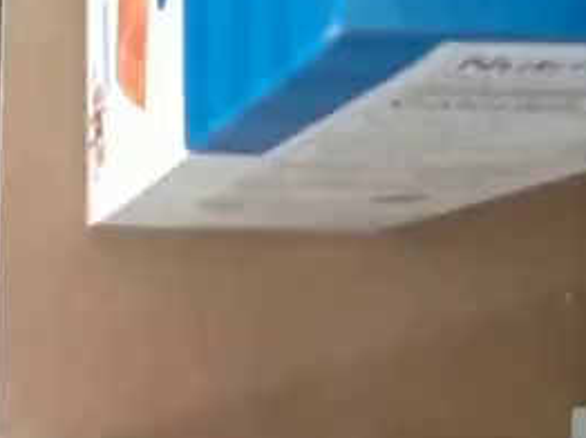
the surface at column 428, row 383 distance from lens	33.7 cm
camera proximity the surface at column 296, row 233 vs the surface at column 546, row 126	the surface at column 546, row 126
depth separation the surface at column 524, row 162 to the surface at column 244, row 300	12.1 cm
